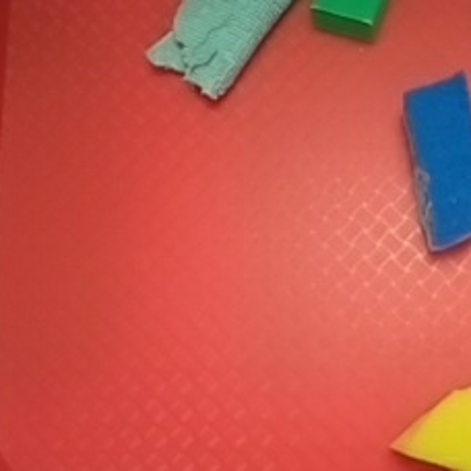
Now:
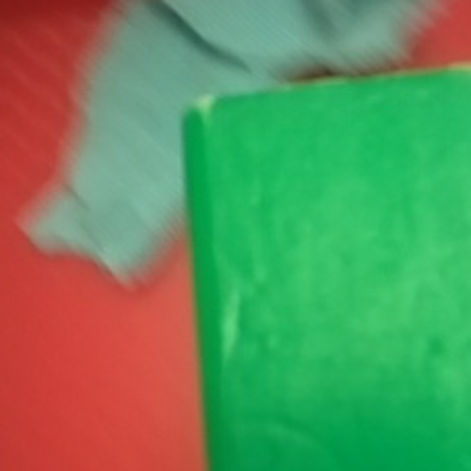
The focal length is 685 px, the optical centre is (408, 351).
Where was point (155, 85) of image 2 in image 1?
out of view
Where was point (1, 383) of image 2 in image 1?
[119, 157]
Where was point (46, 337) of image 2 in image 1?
[151, 131]
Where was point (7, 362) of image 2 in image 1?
[124, 145]
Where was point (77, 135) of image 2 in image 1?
[183, 3]
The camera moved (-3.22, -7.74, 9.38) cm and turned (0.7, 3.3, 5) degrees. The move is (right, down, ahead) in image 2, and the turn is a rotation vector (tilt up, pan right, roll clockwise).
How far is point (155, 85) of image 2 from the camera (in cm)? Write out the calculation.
Same point in image 1: out of view, so can't triangulate
Depth by eye ≈ 19.9 cm
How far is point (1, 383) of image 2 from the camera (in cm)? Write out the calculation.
Same point in image 1: (119, 157)
Lens distortion: too large to triangulate
Depth by eye ≈ 19.1 cm
